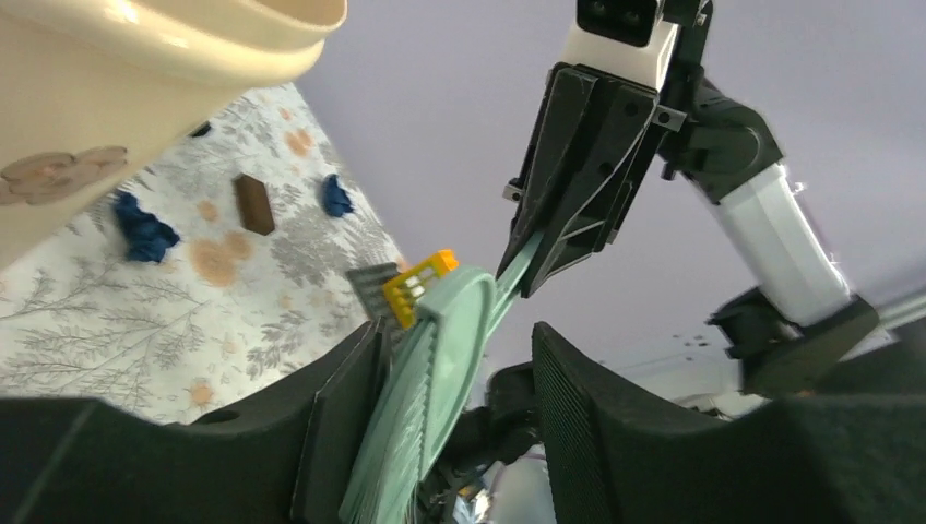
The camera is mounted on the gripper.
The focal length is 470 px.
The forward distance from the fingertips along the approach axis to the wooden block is 25.1cm.
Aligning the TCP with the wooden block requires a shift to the left.
